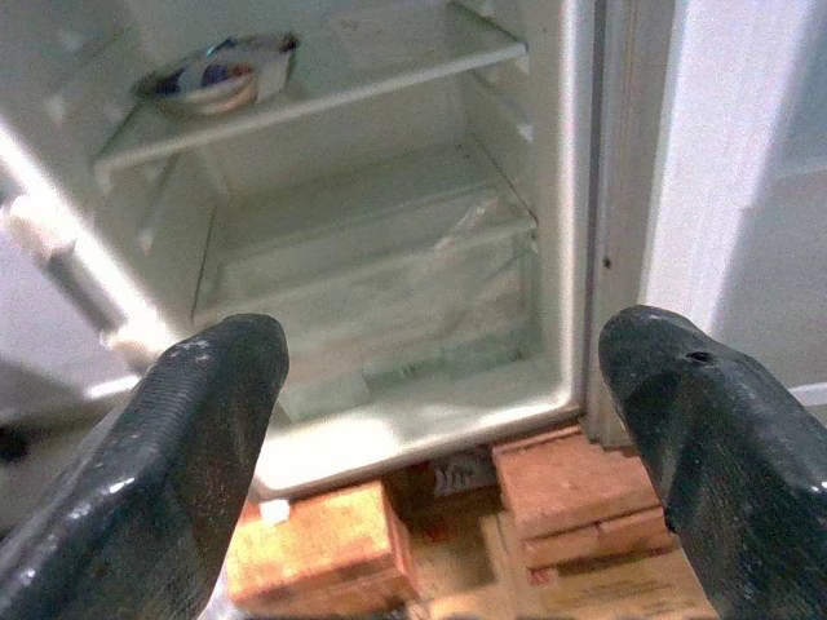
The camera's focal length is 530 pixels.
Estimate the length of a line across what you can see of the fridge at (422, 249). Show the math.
Physical span: about 51.3 cm
Edges: (27, 249), (743, 249)
Apparent span = 743 - 27 = 716 px
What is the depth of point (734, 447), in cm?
6.5
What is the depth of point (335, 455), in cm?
64.1
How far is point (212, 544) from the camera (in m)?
0.071
